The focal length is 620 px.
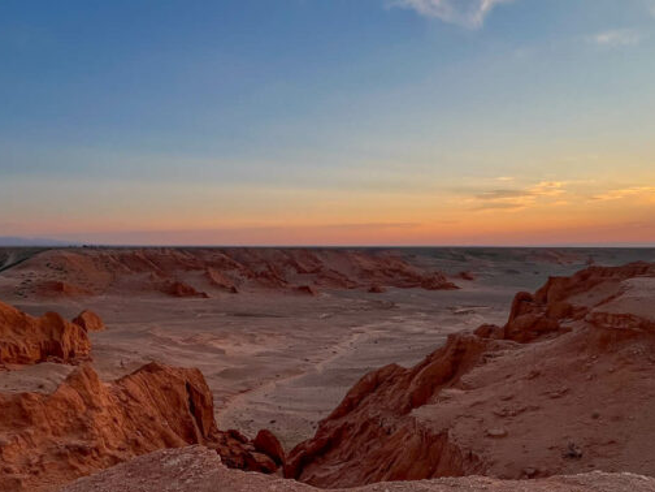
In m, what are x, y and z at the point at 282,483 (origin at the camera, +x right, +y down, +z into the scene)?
(-0.51, 2.72, 6.78)

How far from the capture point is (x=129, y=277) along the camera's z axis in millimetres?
64926

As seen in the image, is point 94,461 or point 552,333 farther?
point 552,333

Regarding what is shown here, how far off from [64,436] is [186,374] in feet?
16.4

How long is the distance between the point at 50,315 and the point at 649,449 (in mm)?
20636

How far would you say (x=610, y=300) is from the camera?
15.7m

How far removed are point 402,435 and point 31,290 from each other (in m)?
48.1

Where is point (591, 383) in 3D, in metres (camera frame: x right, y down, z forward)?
(5.33, 2.82, 12.40)

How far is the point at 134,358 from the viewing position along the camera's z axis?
2688cm

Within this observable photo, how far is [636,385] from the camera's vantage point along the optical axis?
38.2 ft

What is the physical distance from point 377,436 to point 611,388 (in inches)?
224

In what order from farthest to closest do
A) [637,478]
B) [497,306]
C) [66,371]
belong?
[497,306] → [66,371] → [637,478]

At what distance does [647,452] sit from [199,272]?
210 ft

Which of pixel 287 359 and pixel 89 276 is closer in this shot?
pixel 287 359

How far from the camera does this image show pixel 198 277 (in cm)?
6798

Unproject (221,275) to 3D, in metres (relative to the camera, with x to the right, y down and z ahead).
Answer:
(-11.73, 3.62, 68.82)

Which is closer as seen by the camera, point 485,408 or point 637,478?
point 637,478

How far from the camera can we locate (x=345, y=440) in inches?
640

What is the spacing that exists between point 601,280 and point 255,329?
2514 centimetres

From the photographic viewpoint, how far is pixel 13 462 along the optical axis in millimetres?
12237

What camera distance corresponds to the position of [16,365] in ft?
64.3

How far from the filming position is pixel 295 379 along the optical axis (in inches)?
1120

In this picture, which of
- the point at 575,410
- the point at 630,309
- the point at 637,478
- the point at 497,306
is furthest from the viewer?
the point at 497,306
